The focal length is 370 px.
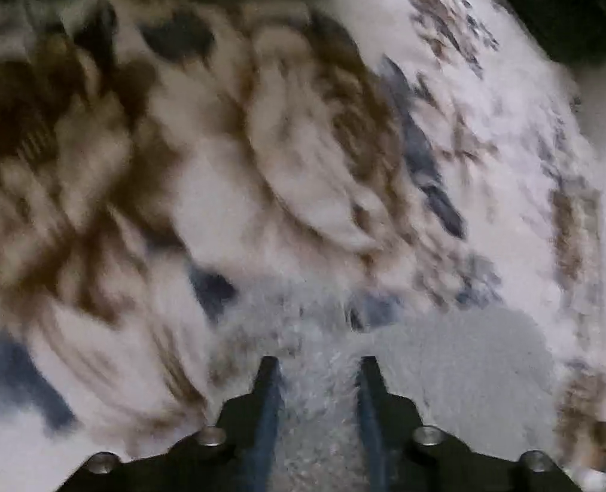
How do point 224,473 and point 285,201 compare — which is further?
point 285,201

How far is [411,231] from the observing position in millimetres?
249

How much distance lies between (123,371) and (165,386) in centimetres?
2.2

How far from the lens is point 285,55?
0.219m

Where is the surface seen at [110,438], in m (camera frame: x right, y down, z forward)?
(-0.096, 0.092, 0.144)

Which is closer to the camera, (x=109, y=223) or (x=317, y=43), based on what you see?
(x=109, y=223)

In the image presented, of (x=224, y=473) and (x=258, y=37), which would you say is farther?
(x=258, y=37)

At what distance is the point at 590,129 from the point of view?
1.784 feet

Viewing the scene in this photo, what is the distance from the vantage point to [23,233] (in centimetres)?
13.7

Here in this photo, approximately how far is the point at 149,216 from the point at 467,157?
0.843ft

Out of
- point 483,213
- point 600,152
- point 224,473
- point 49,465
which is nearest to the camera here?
point 224,473

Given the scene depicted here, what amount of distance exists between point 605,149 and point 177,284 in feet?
2.819

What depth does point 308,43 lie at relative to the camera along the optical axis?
22.9 cm

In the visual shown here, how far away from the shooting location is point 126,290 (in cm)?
16.1

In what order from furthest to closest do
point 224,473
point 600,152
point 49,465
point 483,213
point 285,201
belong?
point 600,152 → point 483,213 → point 285,201 → point 49,465 → point 224,473

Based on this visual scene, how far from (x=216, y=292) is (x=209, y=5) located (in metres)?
0.181

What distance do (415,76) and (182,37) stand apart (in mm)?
188

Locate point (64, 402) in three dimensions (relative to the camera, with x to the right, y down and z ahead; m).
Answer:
(-0.114, 0.072, 0.136)

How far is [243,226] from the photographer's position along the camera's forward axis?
194 mm

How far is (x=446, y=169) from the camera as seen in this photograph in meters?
0.276

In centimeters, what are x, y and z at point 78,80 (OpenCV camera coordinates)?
(-12.0, -9.0, 15.6)

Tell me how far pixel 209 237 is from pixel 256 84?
9.8 centimetres

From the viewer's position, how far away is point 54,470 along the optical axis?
12.4 cm
